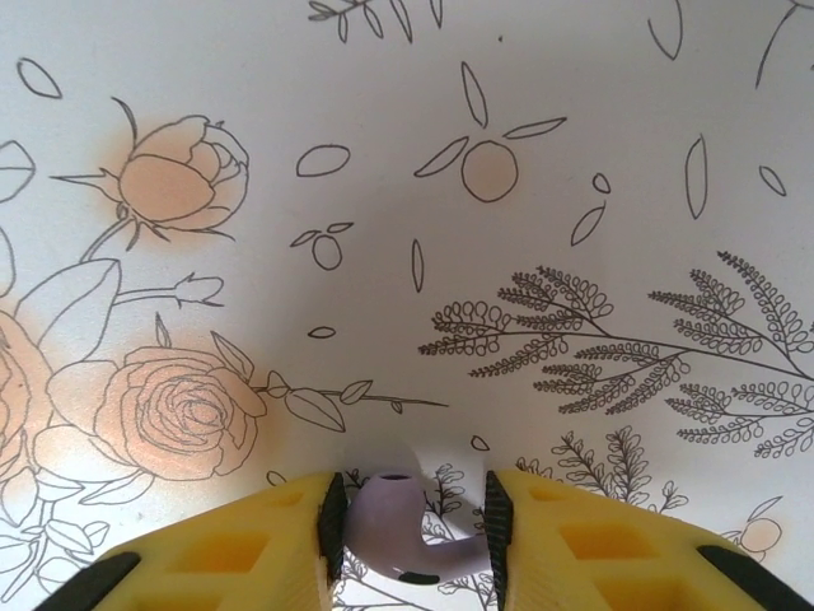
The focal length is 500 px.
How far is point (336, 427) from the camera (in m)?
0.09
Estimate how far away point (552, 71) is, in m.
0.07
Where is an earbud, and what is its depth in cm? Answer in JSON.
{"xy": [383, 521], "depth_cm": 8.9}
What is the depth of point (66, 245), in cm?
7.4
